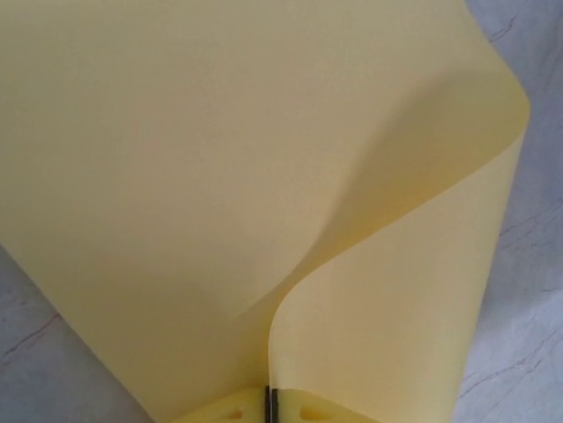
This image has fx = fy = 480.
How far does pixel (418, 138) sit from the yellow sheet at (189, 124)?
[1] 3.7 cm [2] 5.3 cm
[2] 5.3 cm
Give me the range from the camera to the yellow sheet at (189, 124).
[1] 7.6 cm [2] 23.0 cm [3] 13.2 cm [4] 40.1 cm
[1] 7.6 cm
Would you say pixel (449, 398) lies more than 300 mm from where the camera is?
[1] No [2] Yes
[1] No
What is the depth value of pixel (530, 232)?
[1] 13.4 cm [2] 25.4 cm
[1] 13.4 cm
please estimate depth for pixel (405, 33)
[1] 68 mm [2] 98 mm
[2] 98 mm
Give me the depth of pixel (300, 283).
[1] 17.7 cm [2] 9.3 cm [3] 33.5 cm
[2] 9.3 cm
